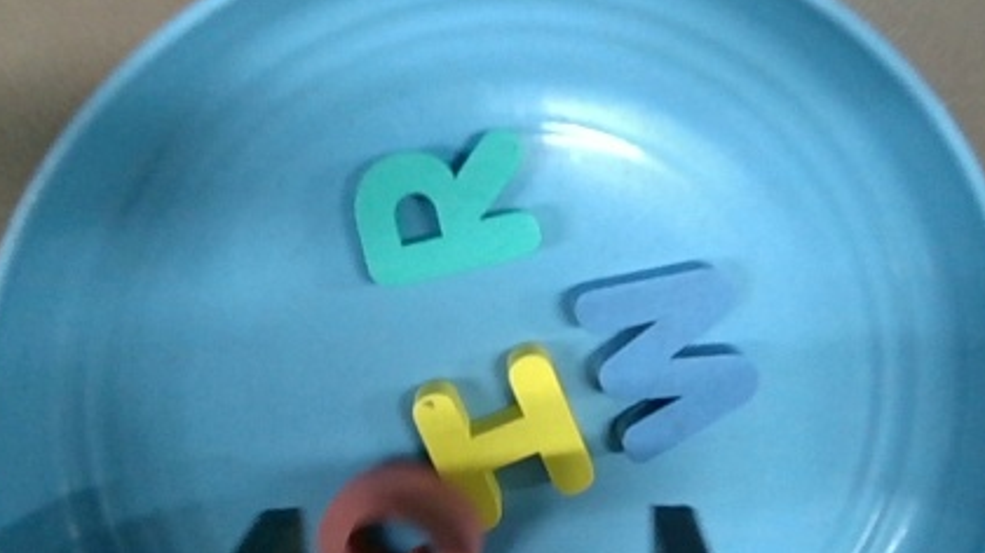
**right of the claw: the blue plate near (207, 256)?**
No.

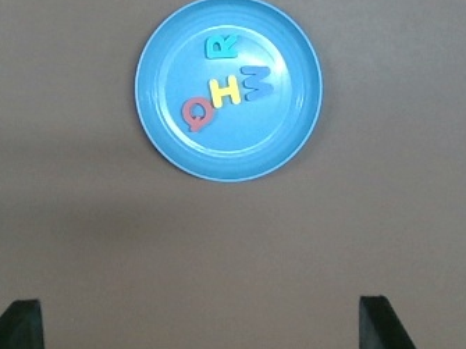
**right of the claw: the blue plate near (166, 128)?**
No.

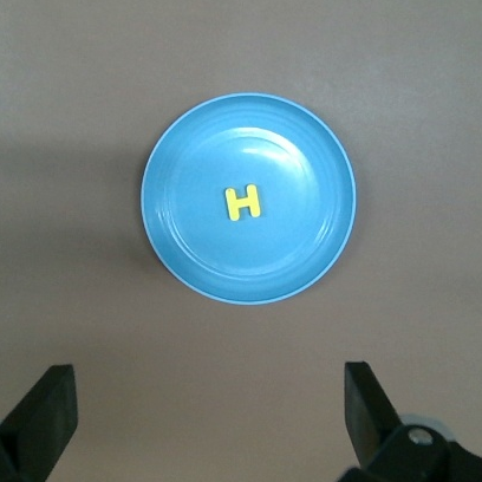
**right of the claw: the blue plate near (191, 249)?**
No.

